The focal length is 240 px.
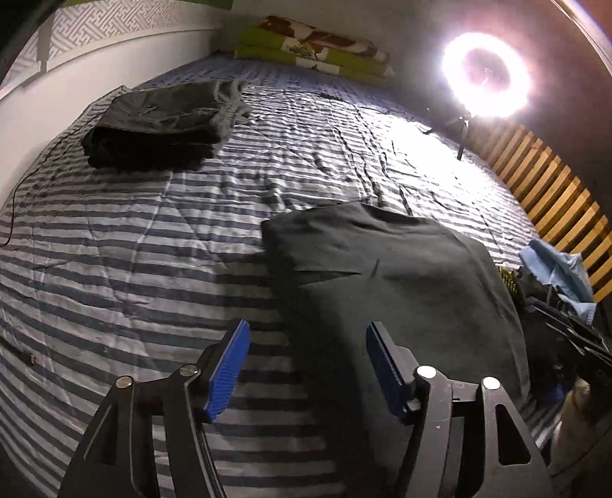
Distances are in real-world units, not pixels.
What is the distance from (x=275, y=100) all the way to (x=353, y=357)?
600mm

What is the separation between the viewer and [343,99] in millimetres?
667

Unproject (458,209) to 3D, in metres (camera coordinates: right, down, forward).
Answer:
(0.301, -0.080, 0.396)

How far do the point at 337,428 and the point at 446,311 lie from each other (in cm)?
14.0

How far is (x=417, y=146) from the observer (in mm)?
552

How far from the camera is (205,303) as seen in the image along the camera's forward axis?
188mm

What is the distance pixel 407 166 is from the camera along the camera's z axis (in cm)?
44.3

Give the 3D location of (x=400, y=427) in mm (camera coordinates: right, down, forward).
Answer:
(62, 116, 113)

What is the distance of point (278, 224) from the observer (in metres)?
0.223

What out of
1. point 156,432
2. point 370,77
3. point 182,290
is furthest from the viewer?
point 370,77

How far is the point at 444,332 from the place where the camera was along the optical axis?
173 mm

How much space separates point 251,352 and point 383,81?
4.723ft

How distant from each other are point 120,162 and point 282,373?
0.356 metres

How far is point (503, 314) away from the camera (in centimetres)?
18.9

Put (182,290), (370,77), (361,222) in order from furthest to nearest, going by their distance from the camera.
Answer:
(370,77) → (361,222) → (182,290)

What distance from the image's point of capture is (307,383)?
16.7cm

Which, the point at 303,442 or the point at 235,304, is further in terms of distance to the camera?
the point at 235,304

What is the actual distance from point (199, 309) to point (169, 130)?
234 millimetres

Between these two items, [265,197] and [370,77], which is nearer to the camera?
[265,197]

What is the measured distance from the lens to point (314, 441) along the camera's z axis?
0.138m

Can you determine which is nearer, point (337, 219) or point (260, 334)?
point (260, 334)

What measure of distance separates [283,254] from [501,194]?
2.581 feet

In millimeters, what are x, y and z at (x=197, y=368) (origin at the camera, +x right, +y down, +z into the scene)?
(-39, 42, 70)
